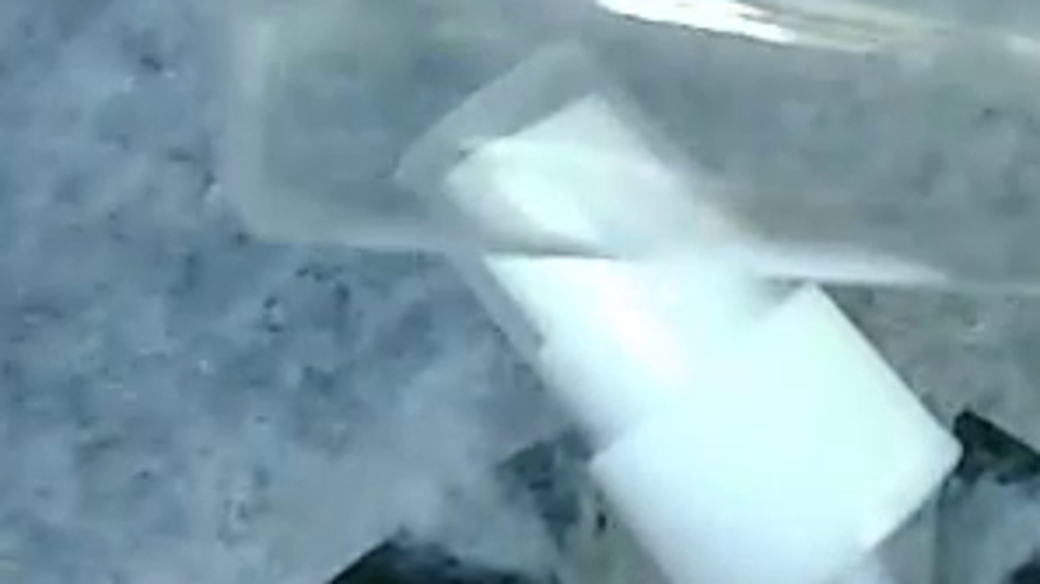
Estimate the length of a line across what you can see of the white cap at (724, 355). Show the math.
True size: about 2.1 cm
Edge pixels: (594, 470), (801, 288)
Size in the image = sqrt((801 - 594)^2 + (470 - 288)^2) = 276 px
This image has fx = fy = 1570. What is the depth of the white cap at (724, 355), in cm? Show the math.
Distance from the camera = focal length * true size / size in the image = 1570 * 2.1 / 276 = 11.9 cm
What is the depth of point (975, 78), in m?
0.119
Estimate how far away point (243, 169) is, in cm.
12.7
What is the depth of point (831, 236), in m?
0.126
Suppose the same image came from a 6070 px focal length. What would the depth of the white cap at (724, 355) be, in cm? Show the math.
Distance from the camera = focal length * true size / size in the image = 6070 * 2.1 / 276 = 46.2 cm
